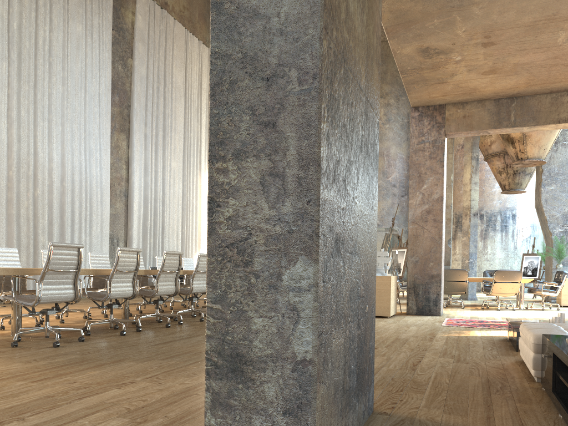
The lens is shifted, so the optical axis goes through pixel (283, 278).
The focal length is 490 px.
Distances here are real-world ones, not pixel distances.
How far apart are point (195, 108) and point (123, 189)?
4.74 m

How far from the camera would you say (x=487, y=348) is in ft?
17.0

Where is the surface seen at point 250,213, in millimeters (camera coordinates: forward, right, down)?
(1783, -121, -240)

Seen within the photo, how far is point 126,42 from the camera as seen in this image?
1356 centimetres

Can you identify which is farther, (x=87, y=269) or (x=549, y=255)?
(x=549, y=255)

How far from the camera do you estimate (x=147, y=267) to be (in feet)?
46.9

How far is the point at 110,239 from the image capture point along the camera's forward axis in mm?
13131

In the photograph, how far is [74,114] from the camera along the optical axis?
11629 mm

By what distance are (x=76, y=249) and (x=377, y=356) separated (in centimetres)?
321

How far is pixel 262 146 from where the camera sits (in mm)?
1763

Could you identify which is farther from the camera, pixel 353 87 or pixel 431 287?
pixel 431 287

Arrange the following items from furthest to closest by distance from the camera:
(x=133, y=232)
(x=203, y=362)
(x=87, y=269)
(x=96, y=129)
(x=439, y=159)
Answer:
(x=133, y=232), (x=96, y=129), (x=439, y=159), (x=87, y=269), (x=203, y=362)

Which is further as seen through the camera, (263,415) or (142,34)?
(142,34)

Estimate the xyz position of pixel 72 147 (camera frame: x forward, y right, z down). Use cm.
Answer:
(1161, -504, -312)

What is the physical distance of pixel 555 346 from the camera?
9.46 ft

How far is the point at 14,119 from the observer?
10.0m

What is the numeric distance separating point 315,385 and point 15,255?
20.0 feet

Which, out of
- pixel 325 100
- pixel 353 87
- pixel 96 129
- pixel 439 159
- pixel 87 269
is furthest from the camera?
pixel 96 129

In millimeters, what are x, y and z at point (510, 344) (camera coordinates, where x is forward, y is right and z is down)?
(5488, 2545, 735)

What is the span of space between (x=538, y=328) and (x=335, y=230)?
8.97 feet

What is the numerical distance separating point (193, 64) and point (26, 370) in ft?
49.4

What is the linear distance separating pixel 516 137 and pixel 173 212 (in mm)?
10043

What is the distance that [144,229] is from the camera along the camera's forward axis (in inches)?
561
